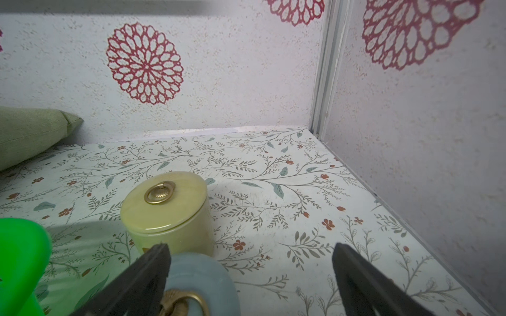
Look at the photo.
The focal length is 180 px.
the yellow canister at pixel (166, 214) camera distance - 157 mm.
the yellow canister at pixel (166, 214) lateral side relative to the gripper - Left.
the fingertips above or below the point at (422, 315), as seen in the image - Above.
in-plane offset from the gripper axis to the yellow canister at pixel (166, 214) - 76 mm left, 26 mm down.
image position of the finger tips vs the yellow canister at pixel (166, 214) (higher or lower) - Lower.
